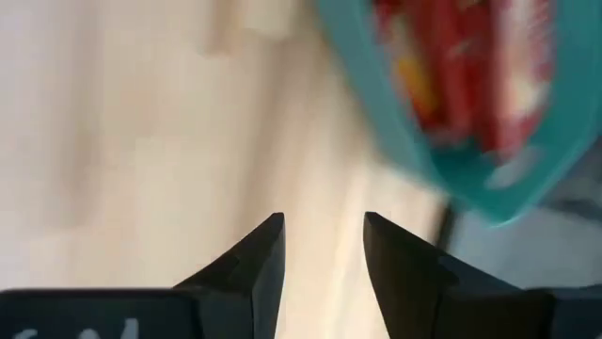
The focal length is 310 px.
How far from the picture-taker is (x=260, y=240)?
3.18 inches

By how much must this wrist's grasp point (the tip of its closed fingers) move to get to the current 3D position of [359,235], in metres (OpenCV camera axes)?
(0.058, 0.054, 0.235)

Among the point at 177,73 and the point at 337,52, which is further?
the point at 337,52

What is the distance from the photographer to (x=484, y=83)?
23.8 centimetres

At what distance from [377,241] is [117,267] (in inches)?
8.87

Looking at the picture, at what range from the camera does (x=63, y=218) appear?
8.29 inches

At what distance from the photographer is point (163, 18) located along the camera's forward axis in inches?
8.27

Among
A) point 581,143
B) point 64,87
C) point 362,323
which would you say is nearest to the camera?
point 64,87

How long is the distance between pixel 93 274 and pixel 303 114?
210 mm

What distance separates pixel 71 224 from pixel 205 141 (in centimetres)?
11.0

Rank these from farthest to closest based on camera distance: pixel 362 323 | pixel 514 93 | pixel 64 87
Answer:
pixel 362 323 → pixel 514 93 → pixel 64 87

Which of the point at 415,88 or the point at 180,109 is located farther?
the point at 415,88

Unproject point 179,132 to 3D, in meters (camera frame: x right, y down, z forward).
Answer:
(-0.092, -0.030, 0.232)

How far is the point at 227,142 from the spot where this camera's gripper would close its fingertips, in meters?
0.163

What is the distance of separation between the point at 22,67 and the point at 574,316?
261 millimetres

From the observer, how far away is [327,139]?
295 mm

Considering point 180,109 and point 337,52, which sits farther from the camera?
point 337,52

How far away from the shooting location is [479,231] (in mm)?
423

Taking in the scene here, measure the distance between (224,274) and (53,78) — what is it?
0.206m

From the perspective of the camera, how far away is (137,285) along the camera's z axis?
244 mm

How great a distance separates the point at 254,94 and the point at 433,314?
8.68 inches

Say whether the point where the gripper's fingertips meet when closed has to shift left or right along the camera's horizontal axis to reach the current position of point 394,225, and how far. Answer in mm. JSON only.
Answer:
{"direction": "right", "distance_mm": 19}

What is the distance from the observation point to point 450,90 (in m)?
0.258

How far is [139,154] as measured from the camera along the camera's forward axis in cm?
22.3

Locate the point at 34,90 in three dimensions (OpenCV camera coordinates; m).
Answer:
(-0.165, -0.050, 0.188)

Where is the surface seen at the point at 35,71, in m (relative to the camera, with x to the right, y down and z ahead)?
(-0.162, -0.062, 0.186)

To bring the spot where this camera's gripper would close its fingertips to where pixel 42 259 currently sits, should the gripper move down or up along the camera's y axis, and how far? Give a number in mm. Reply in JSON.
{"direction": "down", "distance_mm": 43}
